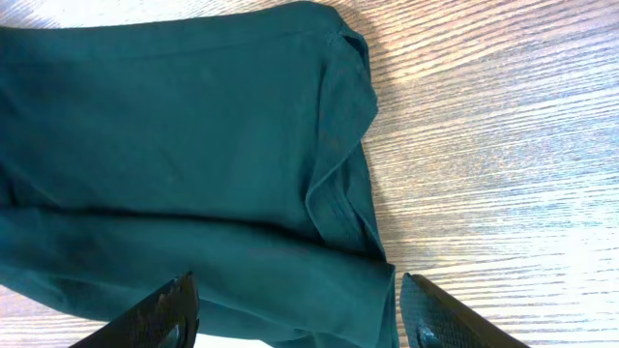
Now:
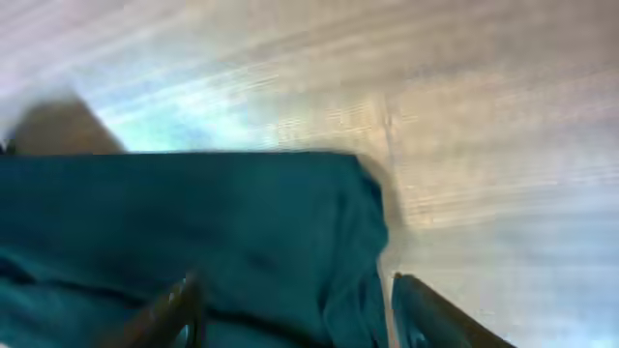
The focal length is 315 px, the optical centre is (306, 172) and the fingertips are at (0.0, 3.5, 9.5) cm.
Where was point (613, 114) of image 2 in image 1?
out of view
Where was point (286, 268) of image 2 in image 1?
[262, 157]
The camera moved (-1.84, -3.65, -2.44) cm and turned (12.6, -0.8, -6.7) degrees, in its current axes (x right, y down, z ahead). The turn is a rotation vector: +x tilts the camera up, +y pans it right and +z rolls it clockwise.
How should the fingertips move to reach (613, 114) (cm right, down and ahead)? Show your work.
Same point in image 1: out of view, so can't triangulate
Depth by eye ≈ 18.3 cm
Right of the camera ≈ 18.0 cm
Down from the camera ≈ -3.4 cm
From the fingertips = (right, down, depth) − fingertips = (18.0, -3.4, 18.3) − (0.0, 3.5, 9.5) = (18.0, -6.9, 8.8) cm
Would closing now pinch that exact spot? no
